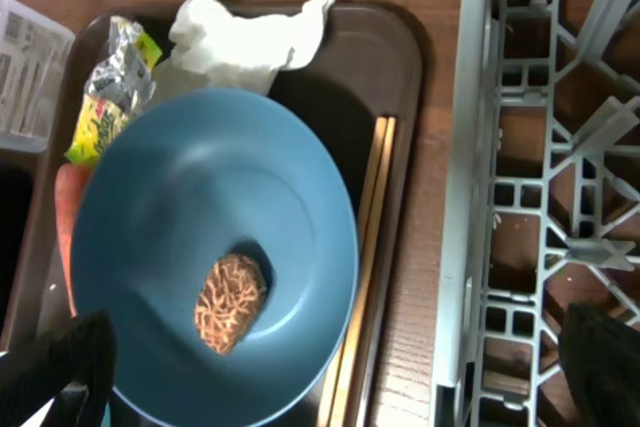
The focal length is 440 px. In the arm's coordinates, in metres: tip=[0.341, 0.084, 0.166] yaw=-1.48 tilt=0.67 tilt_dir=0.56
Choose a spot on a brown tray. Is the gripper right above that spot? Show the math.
Brown tray: pixel (356, 85)
Spot straight below the gripper: (439, 285)
Error right in the image ≈ -0.050 m
Error up in the image ≈ 0.128 m
Image right, in the arm's axes = (cos(yaw), sin(yaw)) = (cos(-1.48), sin(-1.48)) = (0.091, -0.996)
Image up, in the arm's axes = (-sin(yaw), cos(yaw)) = (0.996, 0.091)
Move = error right * image right + error up * image up = -0.050 * (0.091, -0.996) + 0.128 * (0.996, 0.091) = (0.123, 0.061) m
Target = tip + move = (0.341, 0.084) + (0.123, 0.061) = (0.464, 0.145) m
Length of the move = sqrt(0.123^2 + 0.061^2) = 0.137 m
Lined up (within 0.02 m)? 0.137 >= 0.02, so no
